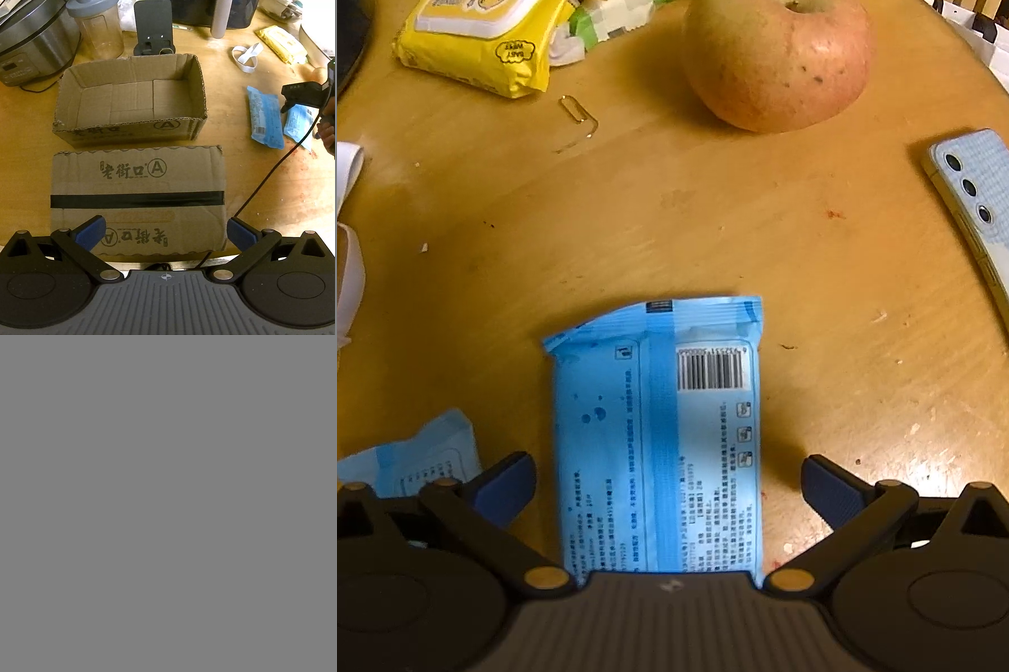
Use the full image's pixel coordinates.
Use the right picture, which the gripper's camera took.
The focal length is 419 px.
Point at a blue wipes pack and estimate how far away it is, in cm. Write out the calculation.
Pixel: (660, 437)
Edge pixels: (553, 440), (760, 439)
Span in the image = √((760 − 553)² + (440 − 439)²) = 207 px
True span ≈ 7.1 cm
Depth = focal length × true span / span in the image = 419 × 7.1 / 207 = 14.4 cm
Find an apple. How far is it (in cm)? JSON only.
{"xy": [777, 44], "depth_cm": 10.4}
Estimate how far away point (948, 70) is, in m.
0.178
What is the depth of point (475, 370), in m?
0.156
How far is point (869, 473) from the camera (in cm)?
15.2
